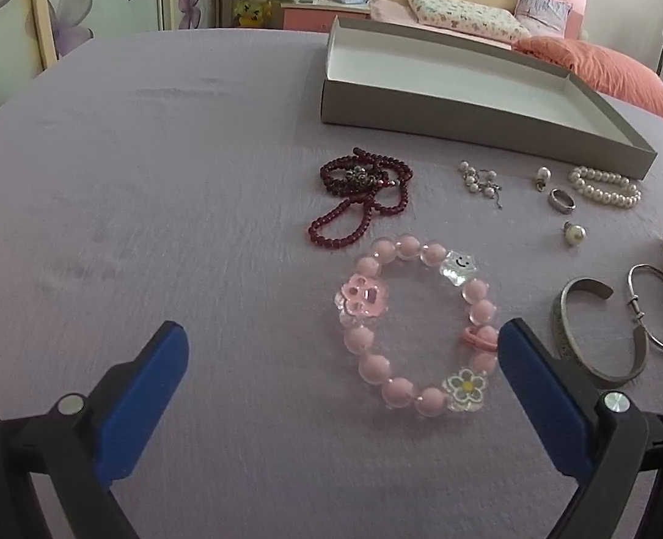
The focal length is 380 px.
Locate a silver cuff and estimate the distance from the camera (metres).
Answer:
(591, 336), 0.164 metres

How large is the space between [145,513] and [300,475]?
5.9 cm

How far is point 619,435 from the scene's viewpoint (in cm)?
5.4

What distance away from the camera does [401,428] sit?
0.438ft

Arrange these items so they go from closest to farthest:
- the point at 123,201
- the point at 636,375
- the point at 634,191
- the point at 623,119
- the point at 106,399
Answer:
the point at 106,399
the point at 636,375
the point at 123,201
the point at 634,191
the point at 623,119

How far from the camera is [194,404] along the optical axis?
13.1 centimetres

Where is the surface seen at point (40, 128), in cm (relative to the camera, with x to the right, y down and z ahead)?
(-25.5, -11.1, 23.5)

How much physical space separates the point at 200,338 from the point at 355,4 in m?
2.010

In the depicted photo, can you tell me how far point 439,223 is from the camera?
8.10 inches

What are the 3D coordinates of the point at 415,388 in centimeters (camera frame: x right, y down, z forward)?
(3.3, 4.9, 14.4)

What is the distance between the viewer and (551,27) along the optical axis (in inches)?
65.48

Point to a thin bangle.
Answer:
[661, 305]

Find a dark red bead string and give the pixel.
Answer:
(362, 195)

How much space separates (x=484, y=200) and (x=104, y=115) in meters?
0.299

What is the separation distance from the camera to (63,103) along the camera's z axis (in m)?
0.262

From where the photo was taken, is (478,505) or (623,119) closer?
(478,505)

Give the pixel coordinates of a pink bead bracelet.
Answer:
[417,324]

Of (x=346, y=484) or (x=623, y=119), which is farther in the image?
(x=623, y=119)

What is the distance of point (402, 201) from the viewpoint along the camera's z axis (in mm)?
211

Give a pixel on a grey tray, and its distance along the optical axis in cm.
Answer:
(475, 122), 24.9 cm

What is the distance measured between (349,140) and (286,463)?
0.206m

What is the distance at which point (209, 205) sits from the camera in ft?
0.647
